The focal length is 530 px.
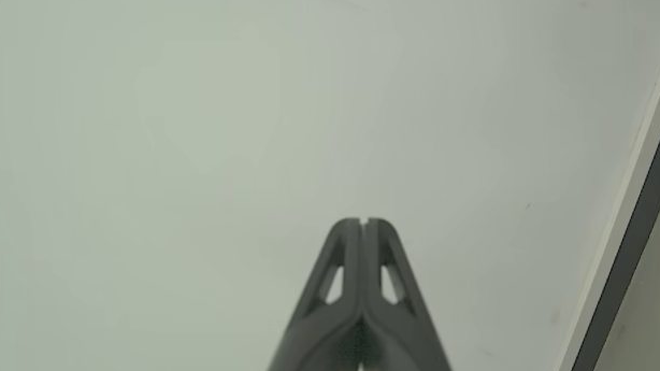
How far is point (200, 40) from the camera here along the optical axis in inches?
24.46

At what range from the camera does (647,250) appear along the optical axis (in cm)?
74.7

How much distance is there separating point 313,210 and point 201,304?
234 mm

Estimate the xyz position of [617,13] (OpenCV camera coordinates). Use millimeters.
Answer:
(340, -205, 605)

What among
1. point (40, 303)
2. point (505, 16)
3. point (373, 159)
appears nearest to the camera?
point (505, 16)

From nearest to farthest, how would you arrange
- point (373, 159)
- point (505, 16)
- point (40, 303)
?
point (505, 16)
point (373, 159)
point (40, 303)

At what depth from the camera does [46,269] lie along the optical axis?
764 millimetres

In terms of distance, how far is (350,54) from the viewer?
0.628 m

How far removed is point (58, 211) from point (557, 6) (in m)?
0.680

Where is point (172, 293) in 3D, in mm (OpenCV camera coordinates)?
(-231, 158, 787)

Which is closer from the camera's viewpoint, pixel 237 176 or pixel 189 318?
pixel 237 176

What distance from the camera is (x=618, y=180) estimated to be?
2.323ft

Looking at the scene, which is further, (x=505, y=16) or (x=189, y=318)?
(x=189, y=318)

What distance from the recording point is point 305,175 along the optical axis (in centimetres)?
70.1

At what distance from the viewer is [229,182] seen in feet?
2.315

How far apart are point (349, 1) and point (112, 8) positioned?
26.2 cm

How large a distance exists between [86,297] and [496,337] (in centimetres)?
63.2

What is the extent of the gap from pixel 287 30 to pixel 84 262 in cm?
43.6

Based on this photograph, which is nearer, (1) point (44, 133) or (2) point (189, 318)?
(1) point (44, 133)

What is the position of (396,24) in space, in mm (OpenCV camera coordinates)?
(76, -187, 612)

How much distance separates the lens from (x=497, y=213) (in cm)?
73.1

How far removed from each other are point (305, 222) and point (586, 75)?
41.1 cm

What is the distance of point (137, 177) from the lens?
70.1cm
